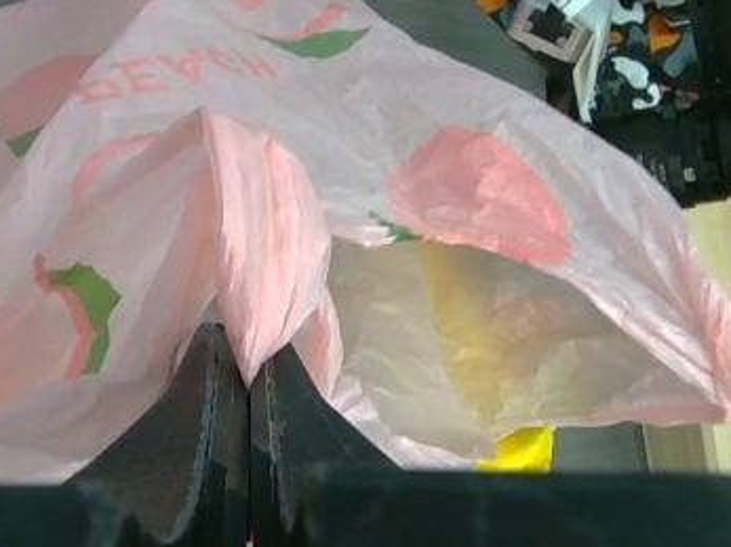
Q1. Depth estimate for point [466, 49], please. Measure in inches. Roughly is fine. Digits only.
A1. 25

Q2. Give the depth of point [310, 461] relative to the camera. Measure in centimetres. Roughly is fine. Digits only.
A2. 9

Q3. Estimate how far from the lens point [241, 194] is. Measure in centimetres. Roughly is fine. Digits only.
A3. 13

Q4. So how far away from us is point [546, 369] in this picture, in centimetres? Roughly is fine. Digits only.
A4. 32

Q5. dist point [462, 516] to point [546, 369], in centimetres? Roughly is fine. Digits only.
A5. 29

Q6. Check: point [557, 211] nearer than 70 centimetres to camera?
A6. Yes

